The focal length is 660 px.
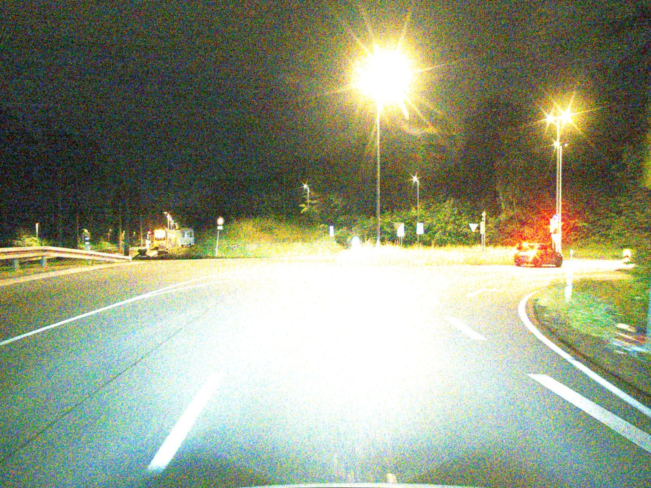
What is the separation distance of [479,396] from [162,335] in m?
5.31

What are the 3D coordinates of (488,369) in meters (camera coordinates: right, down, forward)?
(1.98, 1.45, 7.95)

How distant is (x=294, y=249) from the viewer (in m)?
52.5

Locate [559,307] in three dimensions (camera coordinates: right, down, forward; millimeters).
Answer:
(5951, 1533, 16615)

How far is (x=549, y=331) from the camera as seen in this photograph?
11.9 m

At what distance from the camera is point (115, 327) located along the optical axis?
10765 mm

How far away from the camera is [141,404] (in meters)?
6.01

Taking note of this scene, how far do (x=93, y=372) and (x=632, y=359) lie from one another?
714 cm

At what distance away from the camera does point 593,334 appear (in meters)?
12.1

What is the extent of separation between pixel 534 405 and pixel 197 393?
3267mm

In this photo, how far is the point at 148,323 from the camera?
11.4 metres

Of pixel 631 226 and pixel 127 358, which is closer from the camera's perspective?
pixel 127 358

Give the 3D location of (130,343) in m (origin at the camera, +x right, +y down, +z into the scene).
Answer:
(-2.72, 1.33, 9.22)

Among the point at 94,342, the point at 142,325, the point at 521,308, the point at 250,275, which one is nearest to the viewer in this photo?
the point at 94,342

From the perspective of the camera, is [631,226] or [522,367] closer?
[522,367]

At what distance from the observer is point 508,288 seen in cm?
2449

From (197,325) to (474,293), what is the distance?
463 inches

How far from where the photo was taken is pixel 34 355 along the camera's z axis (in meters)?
8.33

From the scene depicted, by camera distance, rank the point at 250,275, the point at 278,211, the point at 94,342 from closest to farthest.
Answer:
the point at 94,342 < the point at 250,275 < the point at 278,211

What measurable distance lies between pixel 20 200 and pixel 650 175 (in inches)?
2676

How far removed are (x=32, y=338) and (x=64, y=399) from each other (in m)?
3.77

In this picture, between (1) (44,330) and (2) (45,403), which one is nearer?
(2) (45,403)

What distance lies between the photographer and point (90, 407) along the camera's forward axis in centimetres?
588
